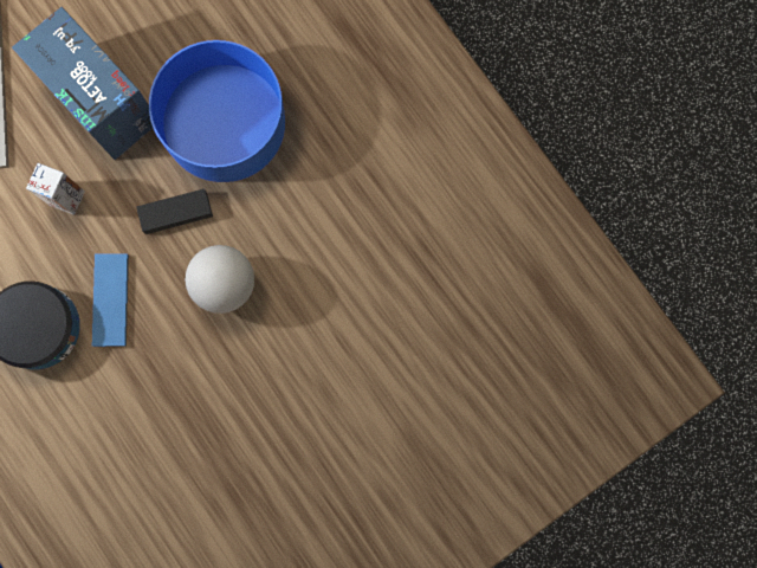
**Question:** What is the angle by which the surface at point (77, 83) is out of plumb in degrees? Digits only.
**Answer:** 90

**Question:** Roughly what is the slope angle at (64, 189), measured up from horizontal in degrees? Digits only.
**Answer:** 90

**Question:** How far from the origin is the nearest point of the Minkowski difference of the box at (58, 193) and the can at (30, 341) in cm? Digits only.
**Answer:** 7.7

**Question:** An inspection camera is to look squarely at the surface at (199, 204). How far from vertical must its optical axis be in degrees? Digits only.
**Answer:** 0

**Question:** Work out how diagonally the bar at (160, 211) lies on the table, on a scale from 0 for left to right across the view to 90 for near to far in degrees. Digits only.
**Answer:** 16

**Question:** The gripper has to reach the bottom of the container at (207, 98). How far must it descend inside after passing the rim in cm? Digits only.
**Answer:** 5.6

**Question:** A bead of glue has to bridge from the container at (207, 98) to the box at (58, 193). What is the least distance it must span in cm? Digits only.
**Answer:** 9.4

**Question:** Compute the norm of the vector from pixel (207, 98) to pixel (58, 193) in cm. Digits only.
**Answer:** 18.4

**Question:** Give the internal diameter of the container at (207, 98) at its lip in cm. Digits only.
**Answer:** 12.6

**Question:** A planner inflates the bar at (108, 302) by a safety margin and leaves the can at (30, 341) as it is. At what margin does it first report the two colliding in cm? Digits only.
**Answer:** 1.3

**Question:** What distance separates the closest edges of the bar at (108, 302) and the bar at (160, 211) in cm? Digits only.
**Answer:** 2.7

